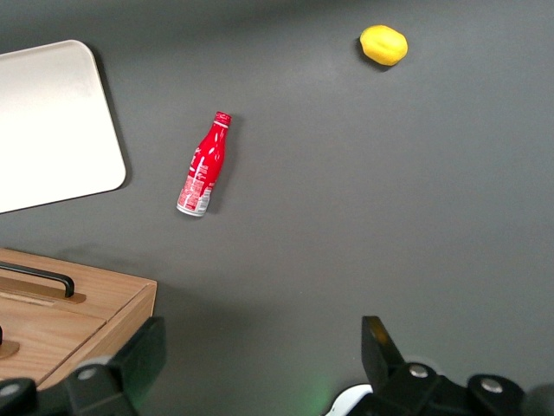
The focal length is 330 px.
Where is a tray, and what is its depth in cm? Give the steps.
Position in the image: (52, 120)
Endpoints: (34, 48), (66, 200)
Span in the image = √((66 − 34)² + (200 − 48)²) = 155 px
Physical span ≈ 27.3 cm
Distance from the camera = focal length × physical span / span in the image = 330 × 27.3 / 155 = 58.1 cm
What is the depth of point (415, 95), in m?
0.612
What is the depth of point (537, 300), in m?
0.679
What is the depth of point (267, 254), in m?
0.655
